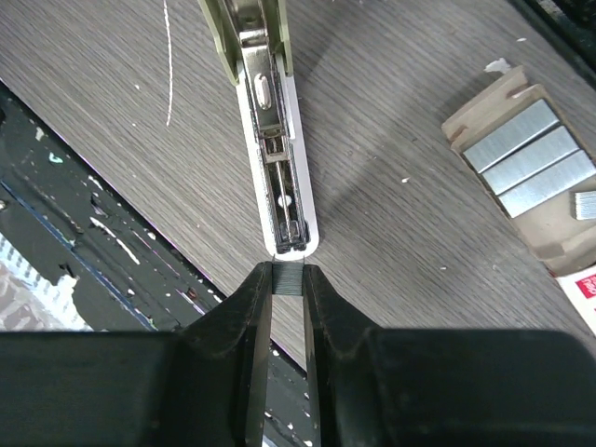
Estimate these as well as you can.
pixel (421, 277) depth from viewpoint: 19.3 cm
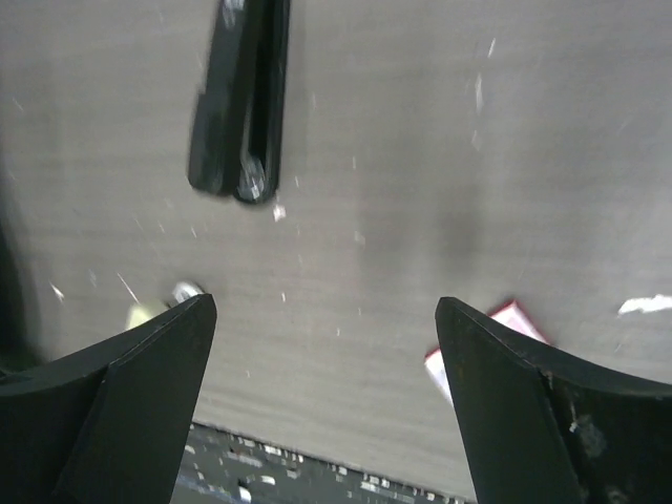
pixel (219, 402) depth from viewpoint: 35.6 cm
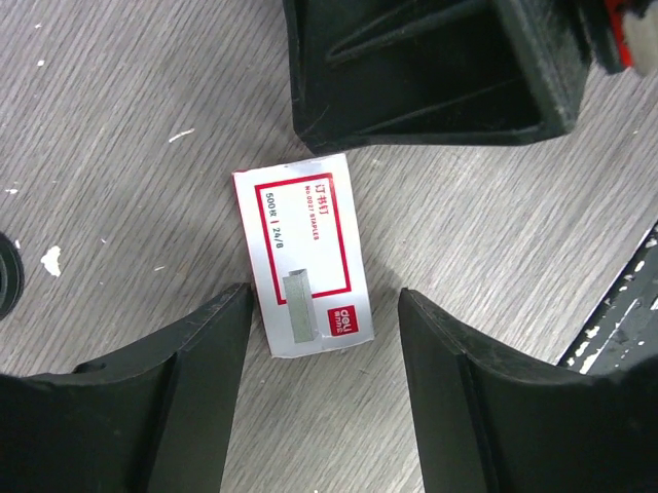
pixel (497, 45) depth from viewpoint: 7.0 cm
